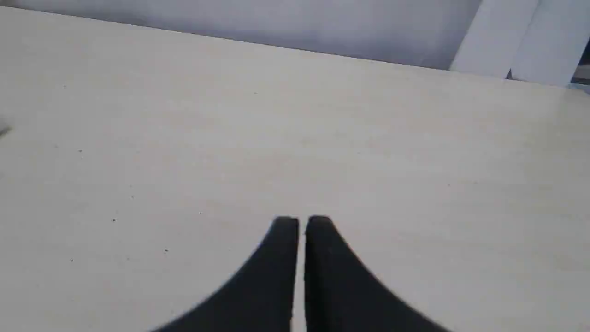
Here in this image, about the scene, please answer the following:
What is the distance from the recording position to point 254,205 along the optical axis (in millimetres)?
368

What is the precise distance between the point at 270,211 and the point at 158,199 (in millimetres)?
97

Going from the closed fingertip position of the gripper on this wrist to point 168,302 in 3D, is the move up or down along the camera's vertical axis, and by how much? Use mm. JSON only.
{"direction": "down", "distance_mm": 72}

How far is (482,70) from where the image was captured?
28.38 inches

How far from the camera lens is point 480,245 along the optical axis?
371 millimetres

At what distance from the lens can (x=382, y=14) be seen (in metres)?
0.678

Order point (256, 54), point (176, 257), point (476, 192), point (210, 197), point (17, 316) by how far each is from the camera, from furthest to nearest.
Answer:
point (256, 54) → point (476, 192) → point (210, 197) → point (176, 257) → point (17, 316)

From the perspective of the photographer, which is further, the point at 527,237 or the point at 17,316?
the point at 527,237

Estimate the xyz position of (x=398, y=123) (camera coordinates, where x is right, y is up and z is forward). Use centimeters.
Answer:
(13.4, 4.3, 53.6)

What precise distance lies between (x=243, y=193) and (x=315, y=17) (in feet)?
1.347

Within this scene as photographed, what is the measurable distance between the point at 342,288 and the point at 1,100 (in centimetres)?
49.3

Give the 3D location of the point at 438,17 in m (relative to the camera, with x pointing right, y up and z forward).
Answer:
(0.233, 0.227, 0.678)

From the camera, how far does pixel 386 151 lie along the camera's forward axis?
47.5 centimetres

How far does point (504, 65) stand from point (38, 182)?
0.705 m

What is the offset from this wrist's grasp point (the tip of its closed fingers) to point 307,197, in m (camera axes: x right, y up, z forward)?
(0.009, -0.012, 0.267)

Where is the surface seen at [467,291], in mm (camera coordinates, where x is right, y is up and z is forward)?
(135, -106, 326)

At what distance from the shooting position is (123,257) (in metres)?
0.303

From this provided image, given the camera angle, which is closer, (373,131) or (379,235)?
(379,235)

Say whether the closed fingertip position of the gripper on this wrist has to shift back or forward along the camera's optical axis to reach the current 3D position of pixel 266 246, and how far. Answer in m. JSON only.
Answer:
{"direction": "back", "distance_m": 0.025}

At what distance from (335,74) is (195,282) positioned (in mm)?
423

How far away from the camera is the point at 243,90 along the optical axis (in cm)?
54.4

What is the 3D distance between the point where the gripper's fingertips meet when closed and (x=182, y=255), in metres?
0.216

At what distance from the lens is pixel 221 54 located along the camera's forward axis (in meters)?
0.631

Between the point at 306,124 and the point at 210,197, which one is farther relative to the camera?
the point at 306,124

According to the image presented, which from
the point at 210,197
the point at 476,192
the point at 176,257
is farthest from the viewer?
the point at 476,192

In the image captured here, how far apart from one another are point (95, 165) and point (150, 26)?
397 millimetres

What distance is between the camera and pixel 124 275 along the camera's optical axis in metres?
0.290
